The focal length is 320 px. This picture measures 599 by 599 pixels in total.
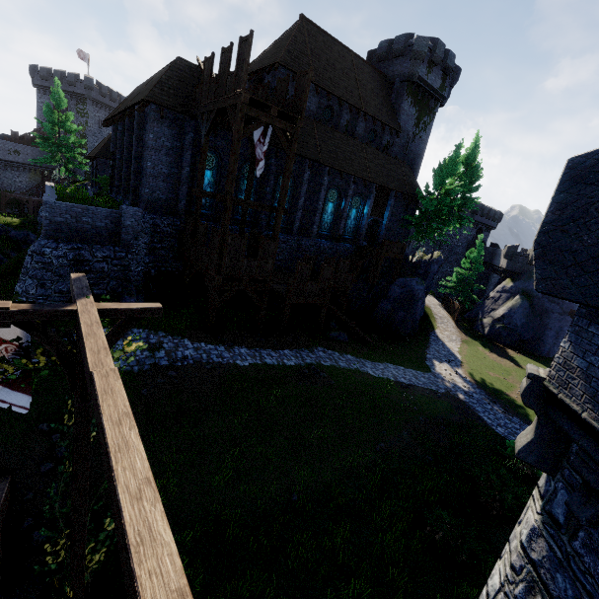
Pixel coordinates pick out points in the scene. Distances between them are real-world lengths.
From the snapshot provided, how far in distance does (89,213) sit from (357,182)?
67.9ft

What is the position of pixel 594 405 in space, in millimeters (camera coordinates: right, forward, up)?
(3559, 3737, -1273)

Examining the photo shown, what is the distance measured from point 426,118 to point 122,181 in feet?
104

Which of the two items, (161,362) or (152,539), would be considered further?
(161,362)

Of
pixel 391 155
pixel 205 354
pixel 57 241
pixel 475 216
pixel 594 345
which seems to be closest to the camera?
pixel 594 345

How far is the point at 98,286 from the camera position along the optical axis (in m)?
17.4

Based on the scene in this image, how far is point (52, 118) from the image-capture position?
29018mm

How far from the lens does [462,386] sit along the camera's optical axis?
2401 centimetres

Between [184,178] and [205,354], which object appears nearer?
[205,354]

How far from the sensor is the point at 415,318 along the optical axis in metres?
32.3

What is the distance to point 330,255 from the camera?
28275 mm

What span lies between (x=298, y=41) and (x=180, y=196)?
16.9m

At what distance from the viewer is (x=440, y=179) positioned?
29658 mm

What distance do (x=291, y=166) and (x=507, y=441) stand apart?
718 inches

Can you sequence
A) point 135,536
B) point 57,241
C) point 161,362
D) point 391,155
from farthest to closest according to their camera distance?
1. point 391,155
2. point 57,241
3. point 161,362
4. point 135,536

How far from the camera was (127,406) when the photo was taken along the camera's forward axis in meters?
3.21

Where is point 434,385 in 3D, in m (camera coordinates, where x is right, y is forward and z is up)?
(9.92, 22.90, -6.28)

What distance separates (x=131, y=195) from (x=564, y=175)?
855 inches

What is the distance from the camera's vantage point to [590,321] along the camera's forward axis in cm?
408

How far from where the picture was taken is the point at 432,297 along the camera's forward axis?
46351 mm

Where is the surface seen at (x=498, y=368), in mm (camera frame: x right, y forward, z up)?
(18830, 29406, -6517)

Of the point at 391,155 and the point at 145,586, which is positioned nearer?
the point at 145,586

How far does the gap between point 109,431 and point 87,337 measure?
1956 mm
